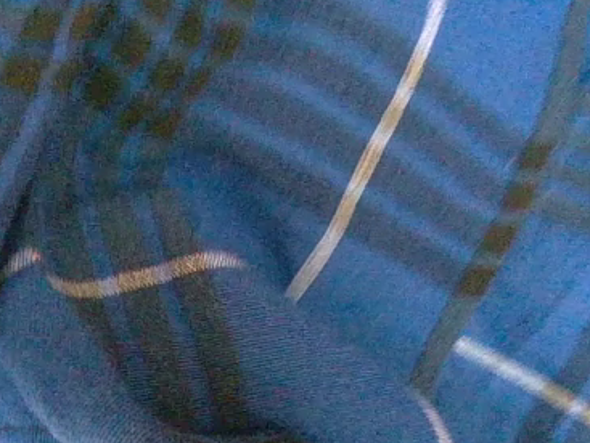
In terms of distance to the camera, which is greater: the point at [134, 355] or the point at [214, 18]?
point at [214, 18]
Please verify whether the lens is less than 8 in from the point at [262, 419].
Yes
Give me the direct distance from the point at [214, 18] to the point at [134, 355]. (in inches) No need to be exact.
3
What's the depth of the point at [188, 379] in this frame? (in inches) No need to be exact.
4
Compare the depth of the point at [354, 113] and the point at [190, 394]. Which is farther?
point at [354, 113]
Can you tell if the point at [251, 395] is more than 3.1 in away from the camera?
Yes
